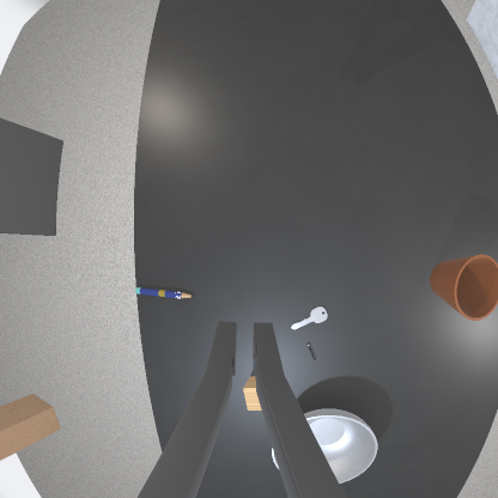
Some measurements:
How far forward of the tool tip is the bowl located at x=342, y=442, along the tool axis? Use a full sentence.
Along the gripper's pointing direction, the bowl located at x=342, y=442 lies ahead of the fingertips by 8.3 cm.
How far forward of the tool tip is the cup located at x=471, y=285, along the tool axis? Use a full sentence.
Along the gripper's pointing direction, the cup located at x=471, y=285 lies ahead of the fingertips by 12.4 cm.
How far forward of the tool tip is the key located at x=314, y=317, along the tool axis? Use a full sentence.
Along the gripper's pointing direction, the key located at x=314, y=317 lies ahead of the fingertips by 18.8 cm.
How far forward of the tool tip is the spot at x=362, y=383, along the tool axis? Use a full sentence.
Along the gripper's pointing direction, the spot at x=362, y=383 lies ahead of the fingertips by 13.0 cm.
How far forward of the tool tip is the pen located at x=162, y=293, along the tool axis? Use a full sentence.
Along the gripper's pointing direction, the pen located at x=162, y=293 lies ahead of the fingertips by 24.7 cm.
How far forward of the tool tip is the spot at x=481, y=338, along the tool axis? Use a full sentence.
Along the gripper's pointing direction, the spot at x=481, y=338 lies ahead of the fingertips by 10.5 cm.
